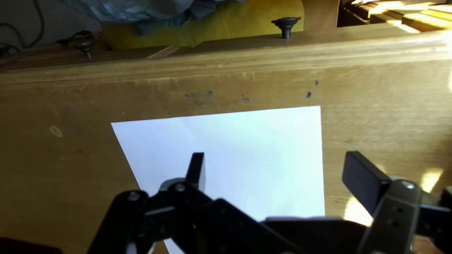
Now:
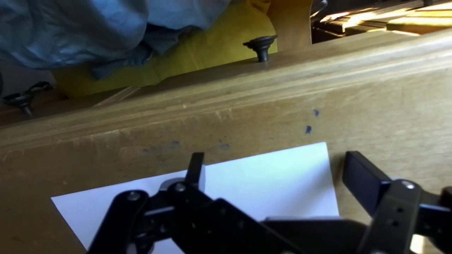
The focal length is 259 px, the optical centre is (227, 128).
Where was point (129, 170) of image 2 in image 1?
[172, 109]
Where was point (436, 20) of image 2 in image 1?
[436, 21]
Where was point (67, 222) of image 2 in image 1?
[119, 143]
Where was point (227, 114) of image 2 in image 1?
[251, 75]
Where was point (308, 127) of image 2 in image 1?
[309, 93]
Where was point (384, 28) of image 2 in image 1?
[400, 20]
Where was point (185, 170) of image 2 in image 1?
[213, 114]
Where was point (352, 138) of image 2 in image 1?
[340, 105]
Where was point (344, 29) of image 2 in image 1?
[370, 15]
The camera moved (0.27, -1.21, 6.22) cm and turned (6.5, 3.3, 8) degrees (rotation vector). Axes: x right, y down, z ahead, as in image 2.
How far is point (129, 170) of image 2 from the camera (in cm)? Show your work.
Match in image 1: (172, 109)
Lens distortion: small
Corrected for the turn = (172, 109) rotated by (-6.5, -3.3, -8) degrees = (156, 147)
Shift in x = 156 - 129 = 27 px
Pixels from centre = 156 - 227 = -71 px
Depth = (focal length · move right - pixels from centre · move ahead) / shift = (259 · 0.27 - (-71) · 6.22) / 27 = (69.93 - (-441.62)) / 27 = 511.55 / 27 = 18.9 cm
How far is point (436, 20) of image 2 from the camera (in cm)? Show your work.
Match in image 1: (436, 21)
Lens distortion: small
Corrected for the turn = (436, 21) rotated by (-6.5, -3.3, -8) degrees = (391, 33)
Shift in x = 391 - 436 = -45 px
Pixels from centre = 391 - 227 = 164 px
Depth = (focal length · move right - pixels from centre · move ahead) / shift = (259 · 0.27 - 164 · 6.22) / (-45) = (69.93 - 1020.08) / (-45) = -950.15 / (-45) = 21.1 cm
